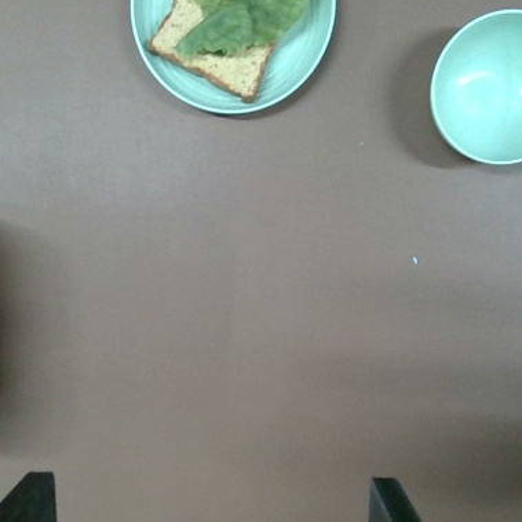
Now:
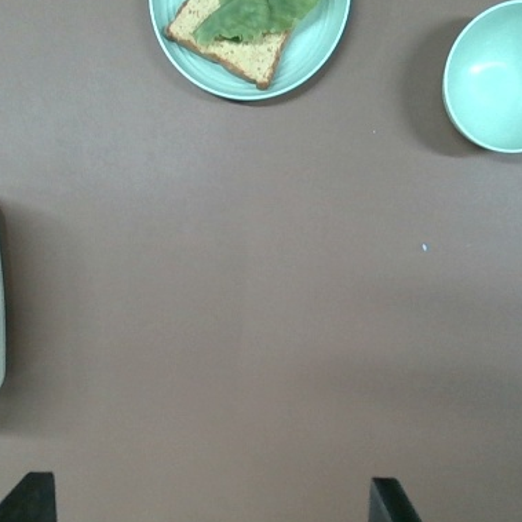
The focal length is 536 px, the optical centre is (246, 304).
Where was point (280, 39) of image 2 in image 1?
[264, 52]
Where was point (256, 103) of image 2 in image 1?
[242, 117]
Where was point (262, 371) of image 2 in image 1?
[252, 387]
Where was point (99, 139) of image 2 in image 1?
[83, 155]
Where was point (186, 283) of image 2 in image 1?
[174, 299]
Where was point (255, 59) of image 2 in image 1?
[240, 73]
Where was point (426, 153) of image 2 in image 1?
[415, 165]
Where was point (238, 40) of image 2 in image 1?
[222, 54]
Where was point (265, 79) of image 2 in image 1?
[250, 92]
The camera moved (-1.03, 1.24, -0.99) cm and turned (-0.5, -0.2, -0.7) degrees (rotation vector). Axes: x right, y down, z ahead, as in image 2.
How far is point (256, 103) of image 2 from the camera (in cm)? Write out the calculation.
Match in image 1: (242, 117)
Lens distortion: small
Without the rotation = (242, 117) rotated by (0.5, 0.2, 0.7) degrees = (246, 112)
Disparity in x = 246 - 256 = -10 px
Pixels from centre = 246 - 246 = 0 px
Depth = (focal length · move right - pixels from centre · move ahead) / disparity = (536 · (-1.03) - 0 · (-0.99)) / (-10) = (-552.08 - 0) / (-10) = -552.08 / (-10) = 55.2 cm
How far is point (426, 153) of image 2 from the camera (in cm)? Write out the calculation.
Match in image 1: (415, 165)
Lens distortion: small
Without the rotation = (415, 165) rotated by (0.5, 0.2, 0.7) degrees = (419, 162)
Disparity in y = 162 - 153 = 9 px, too small to triangulate
Estimated depth ≈ 55.8 cm
